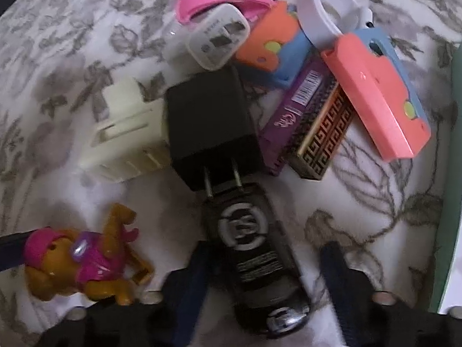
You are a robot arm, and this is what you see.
With the camera turning leftward, would whatever is at the centre of the current view leave the shot earlier or later than the toy dog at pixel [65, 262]?
(1) earlier
(2) later
(1)

After trading the spots of the toy dog and the black toy car, which way would the toy dog have moved in the picture, left or right?
(1) right
(2) left
(1)

